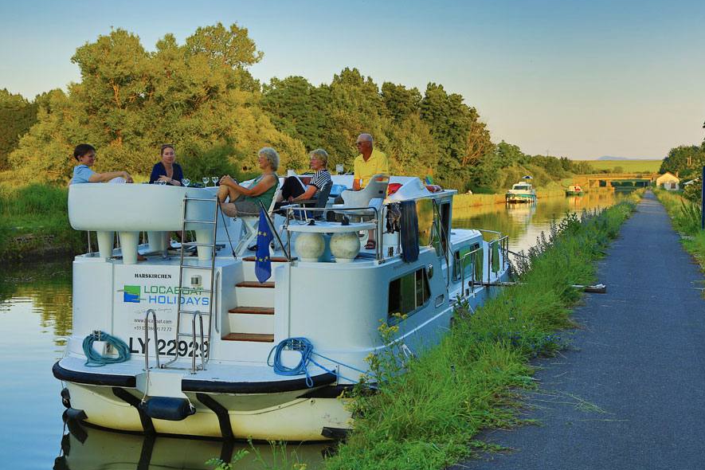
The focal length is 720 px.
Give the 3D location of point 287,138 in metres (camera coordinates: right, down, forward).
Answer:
(-4.46, -6.69, 49.81)

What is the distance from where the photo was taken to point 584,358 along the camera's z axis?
7733 millimetres

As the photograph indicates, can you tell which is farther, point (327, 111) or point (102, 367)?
point (327, 111)

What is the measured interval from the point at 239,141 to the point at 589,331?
119ft

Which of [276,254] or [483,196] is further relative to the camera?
[483,196]

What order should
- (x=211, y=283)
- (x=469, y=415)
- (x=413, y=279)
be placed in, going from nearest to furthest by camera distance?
(x=469, y=415)
(x=211, y=283)
(x=413, y=279)

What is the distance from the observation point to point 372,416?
5996 millimetres

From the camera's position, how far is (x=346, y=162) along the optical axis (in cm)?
6101

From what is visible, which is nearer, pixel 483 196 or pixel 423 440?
pixel 423 440

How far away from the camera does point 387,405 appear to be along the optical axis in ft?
19.8

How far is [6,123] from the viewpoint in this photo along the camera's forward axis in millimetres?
66580

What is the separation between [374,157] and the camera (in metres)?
9.43

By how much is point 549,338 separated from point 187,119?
122ft

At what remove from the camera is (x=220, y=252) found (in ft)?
28.5

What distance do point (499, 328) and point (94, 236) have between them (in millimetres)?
15494

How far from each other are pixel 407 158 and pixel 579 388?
59066 mm

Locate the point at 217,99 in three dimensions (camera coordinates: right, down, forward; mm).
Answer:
(-8217, -8242, 43701)

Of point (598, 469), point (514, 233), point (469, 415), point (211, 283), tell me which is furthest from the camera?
point (514, 233)

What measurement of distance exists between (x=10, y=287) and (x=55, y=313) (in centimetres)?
387

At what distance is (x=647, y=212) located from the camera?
4401 cm

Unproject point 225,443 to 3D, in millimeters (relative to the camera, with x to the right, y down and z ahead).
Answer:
(-1327, 2168, 7533)

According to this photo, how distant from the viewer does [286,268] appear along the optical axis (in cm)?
713

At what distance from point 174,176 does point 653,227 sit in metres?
24.1
